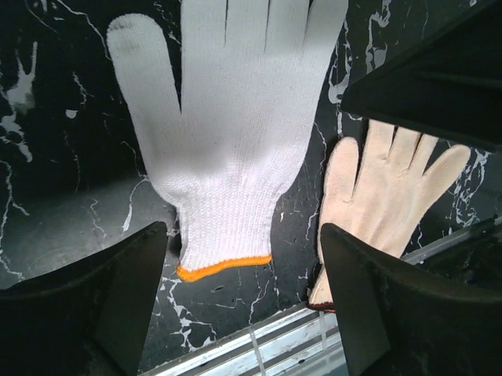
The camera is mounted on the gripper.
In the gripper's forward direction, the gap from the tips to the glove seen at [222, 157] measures 7.2 centimeters.
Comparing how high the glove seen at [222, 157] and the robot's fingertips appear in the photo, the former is higher.
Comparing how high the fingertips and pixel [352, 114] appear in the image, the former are lower.
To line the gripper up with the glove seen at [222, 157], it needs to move 1.5 centimeters to the left.
